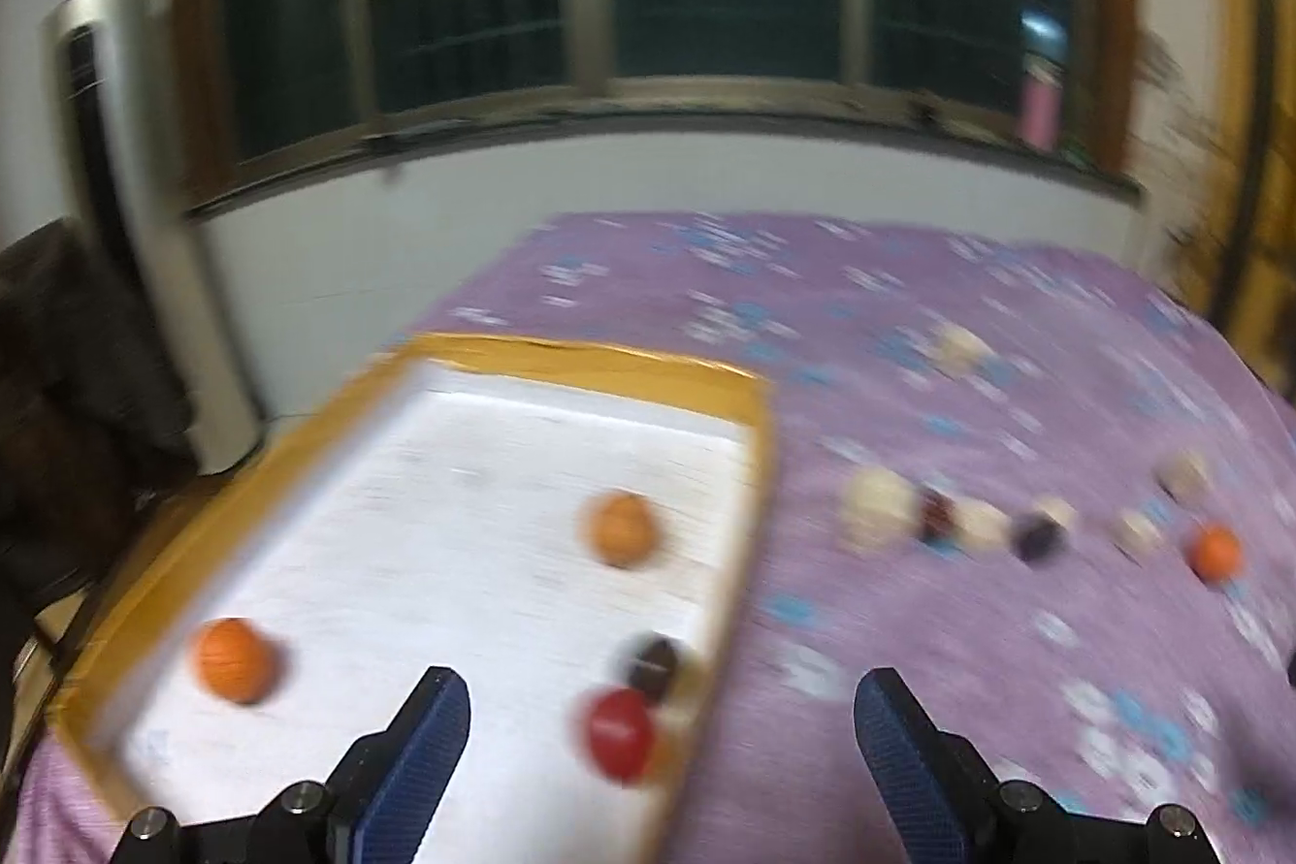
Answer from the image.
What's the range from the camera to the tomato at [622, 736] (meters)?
~0.166m
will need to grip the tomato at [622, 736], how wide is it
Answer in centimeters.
~2.0cm
